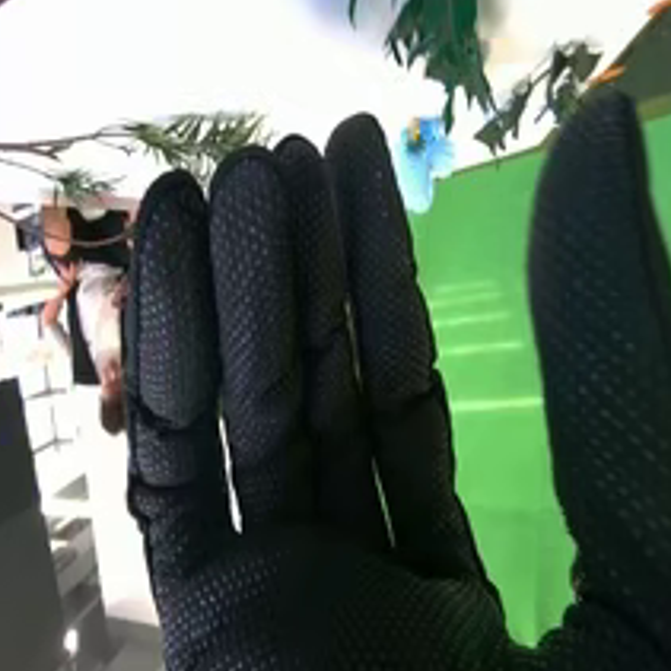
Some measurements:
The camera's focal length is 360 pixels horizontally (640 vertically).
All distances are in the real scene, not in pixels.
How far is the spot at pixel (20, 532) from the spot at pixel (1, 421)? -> 0.129 metres
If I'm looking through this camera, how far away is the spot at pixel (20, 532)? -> 0.701 metres
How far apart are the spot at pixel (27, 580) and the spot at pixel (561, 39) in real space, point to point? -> 0.964 metres
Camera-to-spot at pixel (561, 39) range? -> 0.169 metres
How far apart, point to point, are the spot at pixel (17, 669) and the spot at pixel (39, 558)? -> 0.113 metres
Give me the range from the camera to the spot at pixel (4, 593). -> 0.669 metres
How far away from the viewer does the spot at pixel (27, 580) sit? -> 0.704 metres
